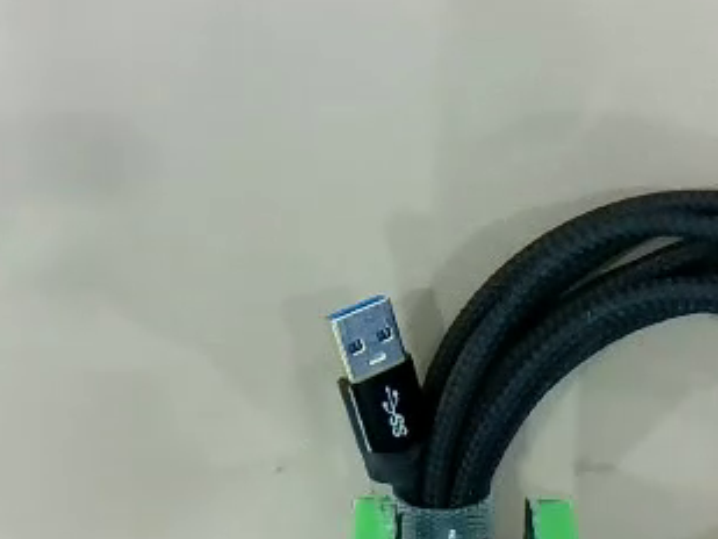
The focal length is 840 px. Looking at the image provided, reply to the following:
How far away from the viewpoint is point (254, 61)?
15.8 cm

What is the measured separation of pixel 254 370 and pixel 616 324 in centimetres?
7.6

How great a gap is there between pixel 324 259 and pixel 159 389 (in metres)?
0.049

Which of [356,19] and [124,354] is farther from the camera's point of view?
[124,354]

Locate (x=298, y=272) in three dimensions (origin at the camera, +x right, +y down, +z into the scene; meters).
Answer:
(-0.012, 0.001, 0.167)

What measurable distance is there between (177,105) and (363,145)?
0.126 ft

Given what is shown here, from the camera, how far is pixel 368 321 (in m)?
0.153

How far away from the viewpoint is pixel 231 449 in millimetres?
182

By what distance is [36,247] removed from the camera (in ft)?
0.586

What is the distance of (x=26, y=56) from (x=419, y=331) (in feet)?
0.333

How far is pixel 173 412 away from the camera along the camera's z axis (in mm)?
182

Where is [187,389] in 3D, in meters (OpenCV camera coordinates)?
(-0.038, 0.026, 0.180)

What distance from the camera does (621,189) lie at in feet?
0.490

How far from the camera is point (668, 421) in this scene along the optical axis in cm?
15.9

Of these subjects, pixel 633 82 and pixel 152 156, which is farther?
pixel 152 156

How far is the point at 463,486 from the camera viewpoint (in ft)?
0.496

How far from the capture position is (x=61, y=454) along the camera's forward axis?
7.59 inches

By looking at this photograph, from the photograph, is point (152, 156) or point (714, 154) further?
point (152, 156)

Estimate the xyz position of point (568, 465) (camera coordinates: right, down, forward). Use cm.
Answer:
(4.3, 4.0, 16.6)

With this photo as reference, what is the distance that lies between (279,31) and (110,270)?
63 millimetres

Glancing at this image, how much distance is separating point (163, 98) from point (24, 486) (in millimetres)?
105
